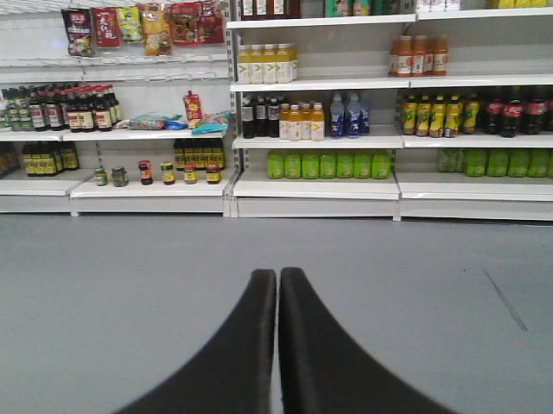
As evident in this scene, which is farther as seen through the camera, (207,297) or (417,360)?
(207,297)

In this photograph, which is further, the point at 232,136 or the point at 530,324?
the point at 232,136

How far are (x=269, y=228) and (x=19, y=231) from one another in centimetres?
133.9

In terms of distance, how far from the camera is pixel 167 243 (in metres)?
2.103

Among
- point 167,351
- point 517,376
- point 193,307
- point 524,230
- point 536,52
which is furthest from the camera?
point 536,52

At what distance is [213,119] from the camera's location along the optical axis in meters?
2.379

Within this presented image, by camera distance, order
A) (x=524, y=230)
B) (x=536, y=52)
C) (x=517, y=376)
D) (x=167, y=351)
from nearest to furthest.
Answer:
(x=517, y=376) → (x=167, y=351) → (x=524, y=230) → (x=536, y=52)

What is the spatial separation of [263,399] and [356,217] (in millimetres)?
2255

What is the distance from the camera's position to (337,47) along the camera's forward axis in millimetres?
2309

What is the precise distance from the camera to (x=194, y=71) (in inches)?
97.32

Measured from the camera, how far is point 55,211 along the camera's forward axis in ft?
8.155

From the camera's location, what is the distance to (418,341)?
4.612 ft

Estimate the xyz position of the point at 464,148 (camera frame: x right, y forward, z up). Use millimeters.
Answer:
(1035, 2335, 245)

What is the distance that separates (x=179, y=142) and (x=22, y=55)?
105.0 centimetres

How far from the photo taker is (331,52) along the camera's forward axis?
2.322 metres

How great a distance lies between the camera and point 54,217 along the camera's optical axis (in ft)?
8.064

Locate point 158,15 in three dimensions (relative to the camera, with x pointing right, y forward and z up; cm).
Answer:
(-62.3, 233.5, 96.6)

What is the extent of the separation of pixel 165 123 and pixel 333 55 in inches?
38.89

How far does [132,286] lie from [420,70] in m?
1.685

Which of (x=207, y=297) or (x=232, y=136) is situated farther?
(x=232, y=136)

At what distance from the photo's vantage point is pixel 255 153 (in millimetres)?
2610

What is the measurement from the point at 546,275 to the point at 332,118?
3.847 feet

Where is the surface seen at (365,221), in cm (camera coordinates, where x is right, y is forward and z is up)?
(47.4, 222.6, -14.4)
